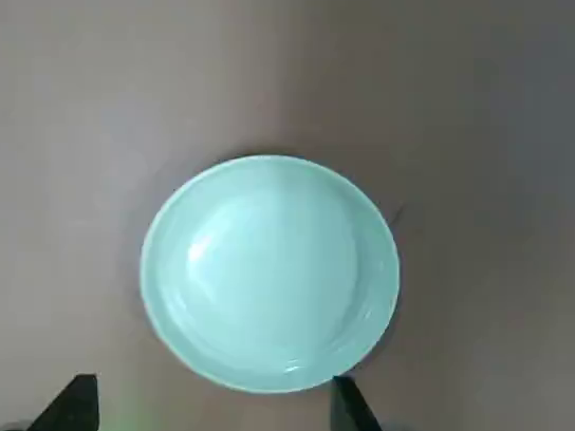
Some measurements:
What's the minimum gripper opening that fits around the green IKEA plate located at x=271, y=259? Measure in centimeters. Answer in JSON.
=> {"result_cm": 19.7}
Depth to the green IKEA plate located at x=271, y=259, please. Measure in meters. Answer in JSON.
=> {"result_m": 0.328}
